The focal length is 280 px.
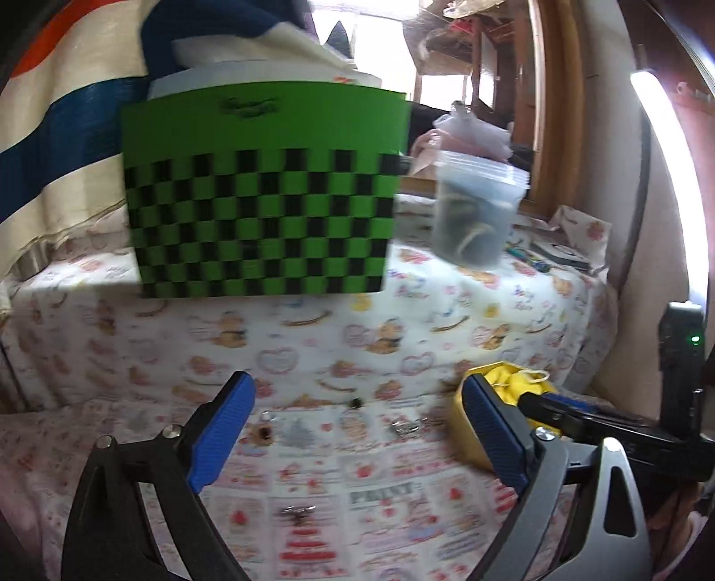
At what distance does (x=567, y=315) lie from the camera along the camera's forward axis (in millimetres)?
282

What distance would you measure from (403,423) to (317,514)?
12.3cm

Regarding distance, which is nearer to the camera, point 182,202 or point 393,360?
point 182,202

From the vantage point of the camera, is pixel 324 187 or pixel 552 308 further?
pixel 552 308

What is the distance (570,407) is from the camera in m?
0.131

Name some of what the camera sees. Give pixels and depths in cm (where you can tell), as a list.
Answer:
- clear plastic tub [476, 210]
- green checkered box [264, 210]: 14.3 cm

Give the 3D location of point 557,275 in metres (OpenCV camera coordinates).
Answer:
(0.237, -0.027, 0.258)

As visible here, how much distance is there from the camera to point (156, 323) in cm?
18.5

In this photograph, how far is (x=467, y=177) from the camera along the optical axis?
0.202m

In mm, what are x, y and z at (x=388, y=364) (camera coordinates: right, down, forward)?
(30, 62, 251)

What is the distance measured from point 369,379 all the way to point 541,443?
8.07 inches

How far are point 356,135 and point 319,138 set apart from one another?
2.0 cm

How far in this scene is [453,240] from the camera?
0.238 m

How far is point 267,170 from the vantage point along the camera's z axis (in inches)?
5.14

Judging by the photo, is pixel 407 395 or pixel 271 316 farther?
pixel 407 395

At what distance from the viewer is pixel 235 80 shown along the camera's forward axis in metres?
0.110

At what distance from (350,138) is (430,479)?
258 mm

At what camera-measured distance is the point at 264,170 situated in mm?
130
